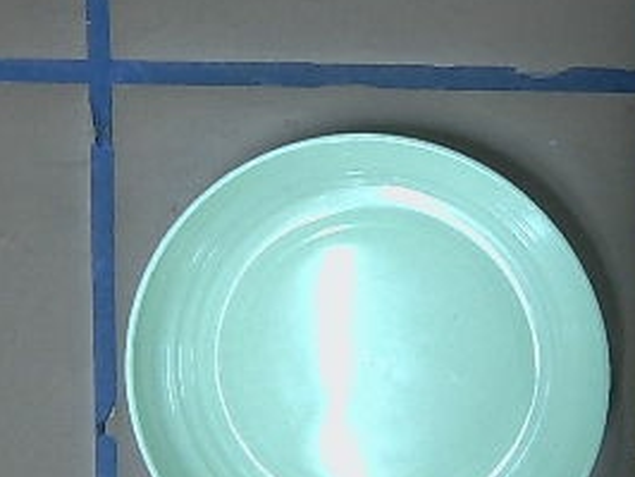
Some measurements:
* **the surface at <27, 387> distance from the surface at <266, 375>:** 0.109 m.
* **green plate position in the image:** <371, 363>
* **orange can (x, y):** Can't see any orange can.
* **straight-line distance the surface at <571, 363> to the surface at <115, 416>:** 0.204 m.
